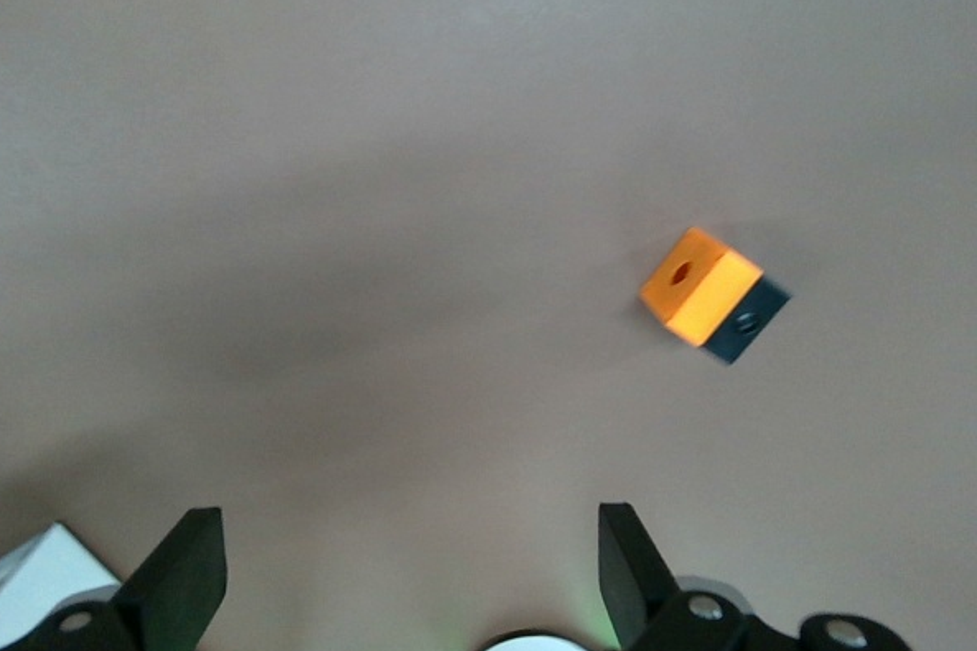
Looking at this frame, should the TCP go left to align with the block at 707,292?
no
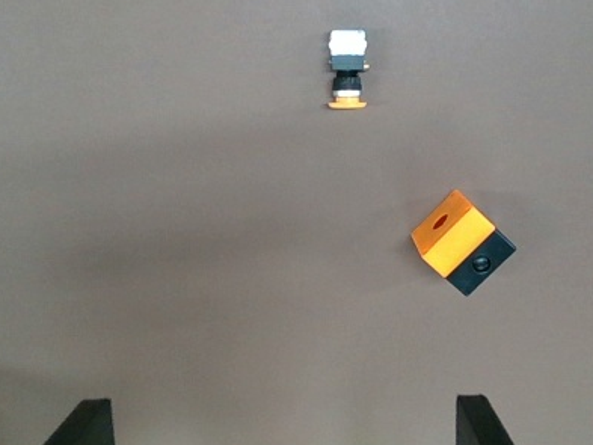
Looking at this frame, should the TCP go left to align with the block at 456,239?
no
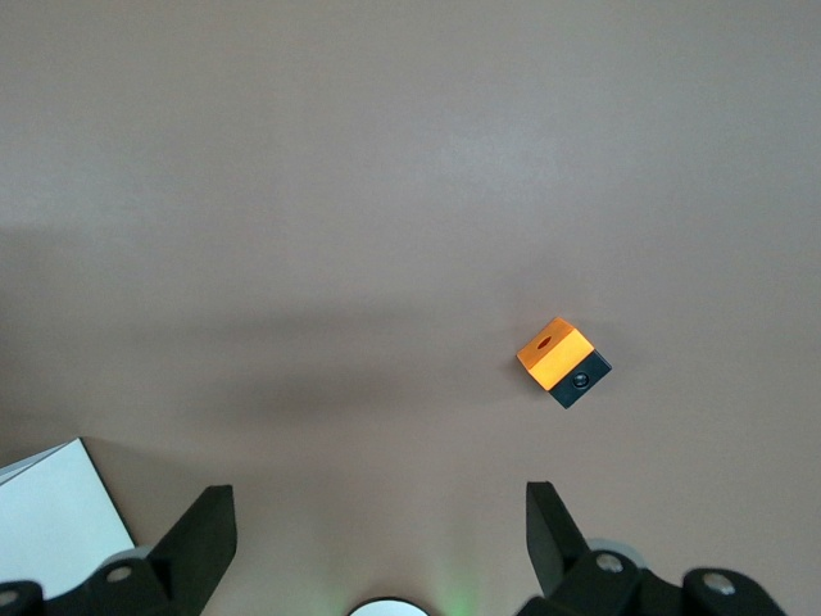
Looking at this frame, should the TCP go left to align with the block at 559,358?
no
